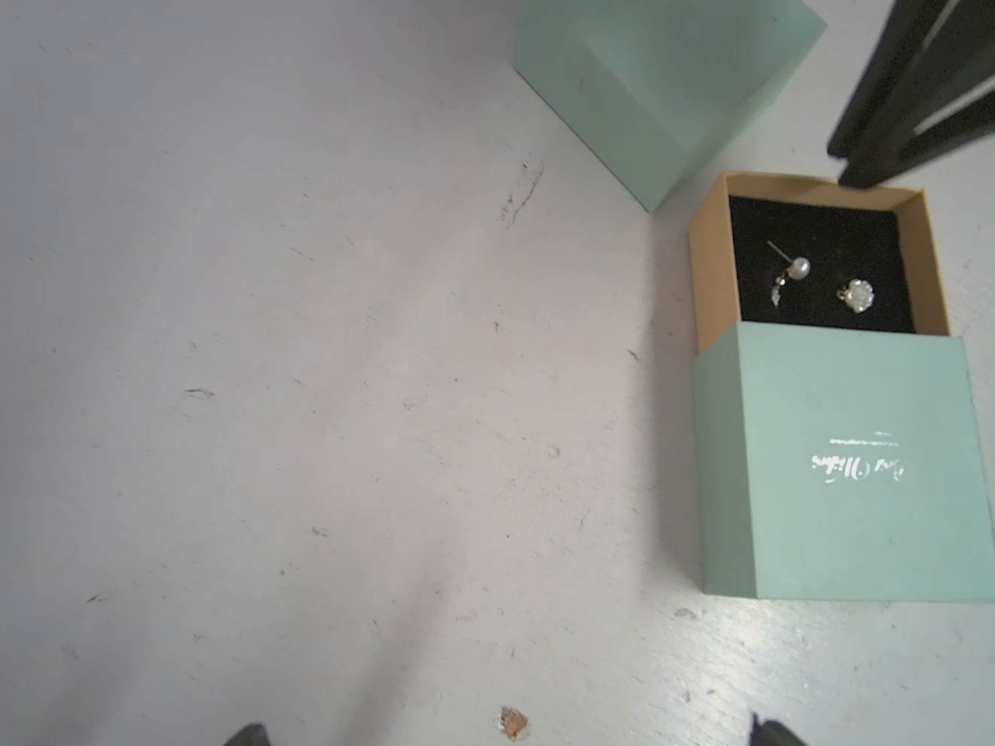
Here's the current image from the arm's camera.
### Which way does the earring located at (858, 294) travel if it's shoved inward, toward the photo's middle, left or right?
left

### Which half of the photo, left or right, would you crop off to keep the earring?
left

